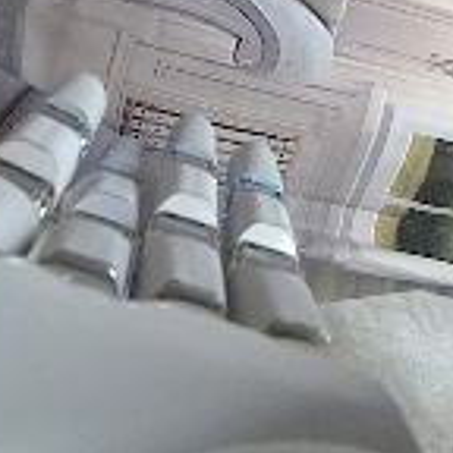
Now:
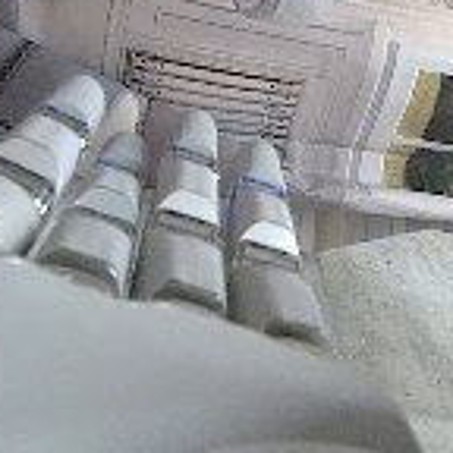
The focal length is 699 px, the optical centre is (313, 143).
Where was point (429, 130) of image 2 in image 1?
[421, 192]
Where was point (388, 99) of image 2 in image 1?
[382, 159]
